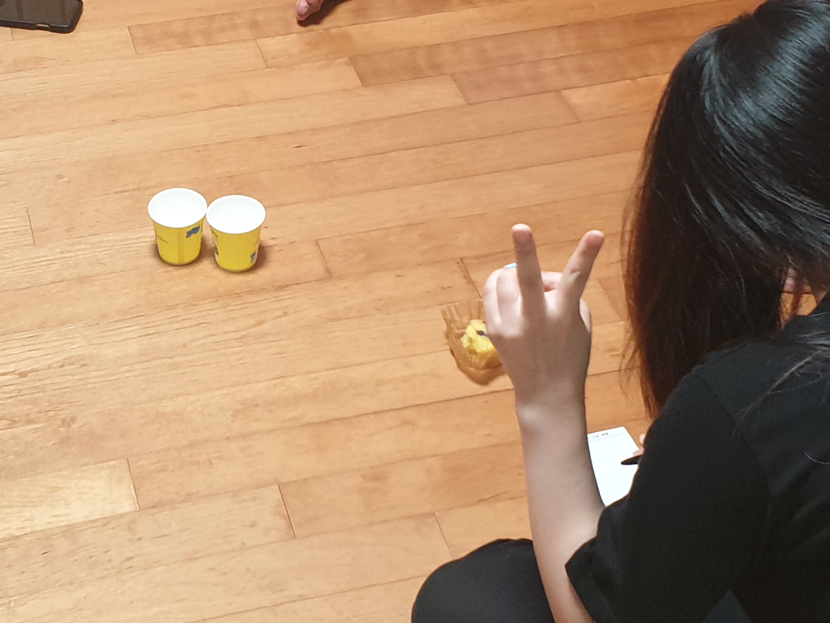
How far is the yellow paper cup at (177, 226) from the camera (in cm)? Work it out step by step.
Edge pixels: (176, 187), (176, 264)
Real size ≈ 9.4 cm
Size in pixels = 264 - 187 = 77 px
Focal length ≈ 1750 px
Distance = focal length · real size / size in pixels = 1750 · 9.4 / 77 = 213.6 cm
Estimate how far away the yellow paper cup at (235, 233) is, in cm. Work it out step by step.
Edge pixels: (235, 194), (235, 271)
Real size ≈ 9.3 cm
Size in pixels = 271 - 194 = 77 px
Distance = focal length · real size / size in pixels = 1750 · 9.3 / 77 = 211.4 cm
